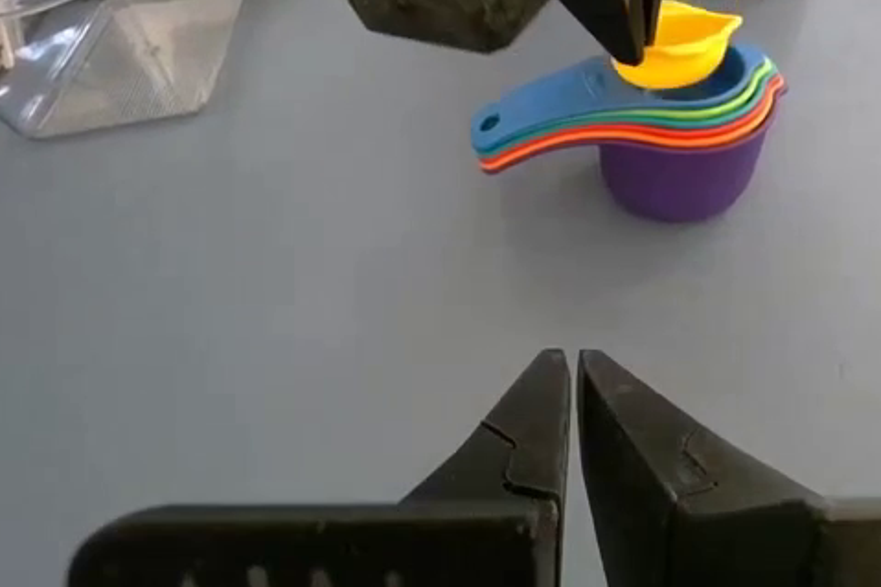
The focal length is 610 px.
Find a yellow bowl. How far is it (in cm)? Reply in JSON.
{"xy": [686, 52], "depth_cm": 23.4}
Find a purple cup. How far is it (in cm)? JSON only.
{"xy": [674, 184], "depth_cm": 27.4}
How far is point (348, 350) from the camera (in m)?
0.265
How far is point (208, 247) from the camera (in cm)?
31.8
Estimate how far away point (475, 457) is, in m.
0.069
